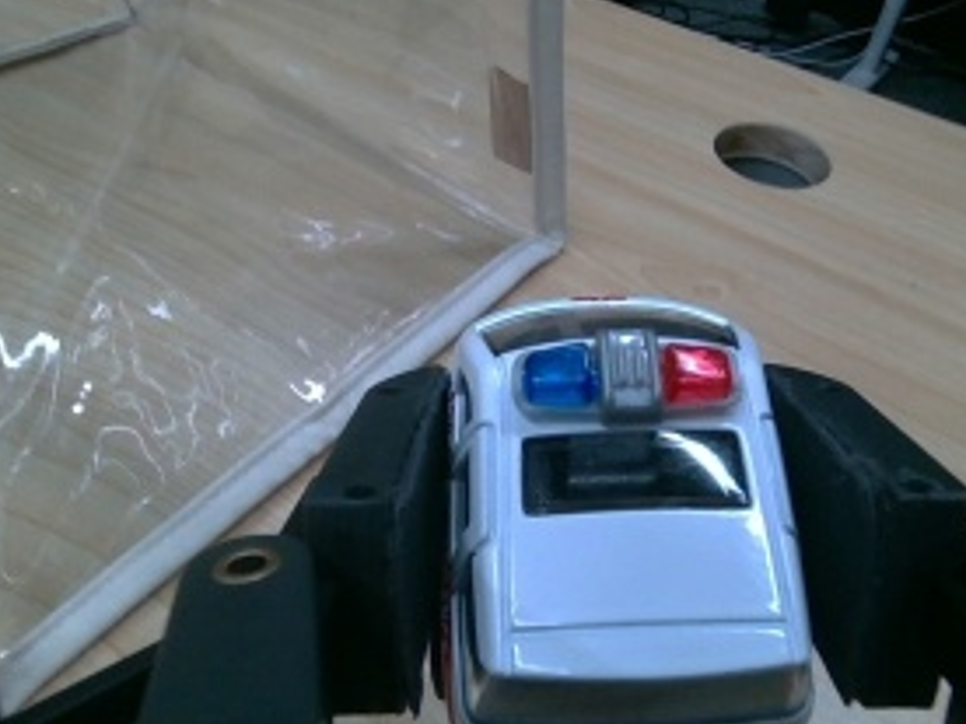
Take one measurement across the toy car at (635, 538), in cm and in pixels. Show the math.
Actual size ≈ 3.5 cm
Opposite edges: (453, 538), (792, 538)
Size in pixels = 792 - 453 = 339 px
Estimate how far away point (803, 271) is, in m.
0.27
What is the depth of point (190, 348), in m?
0.22
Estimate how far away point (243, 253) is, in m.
0.25
